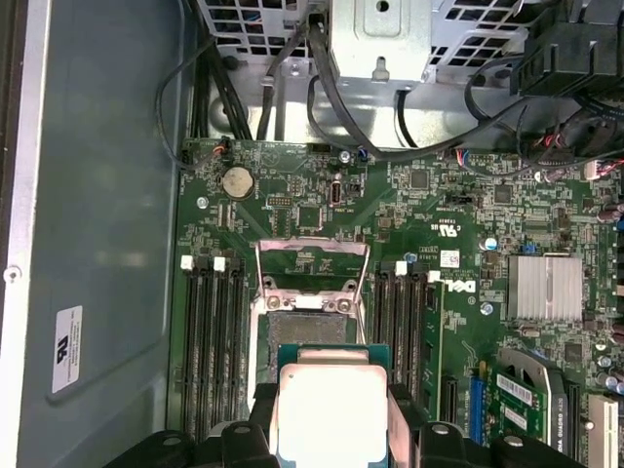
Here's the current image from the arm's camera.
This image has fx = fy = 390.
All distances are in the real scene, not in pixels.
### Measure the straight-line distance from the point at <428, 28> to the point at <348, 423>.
18.0 cm

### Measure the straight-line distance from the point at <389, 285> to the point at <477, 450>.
15.5 cm

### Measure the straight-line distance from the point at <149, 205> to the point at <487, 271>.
22.0 cm

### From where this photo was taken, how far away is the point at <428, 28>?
18.4 cm

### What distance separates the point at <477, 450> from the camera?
10.3 cm

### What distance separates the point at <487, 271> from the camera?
26.2 cm

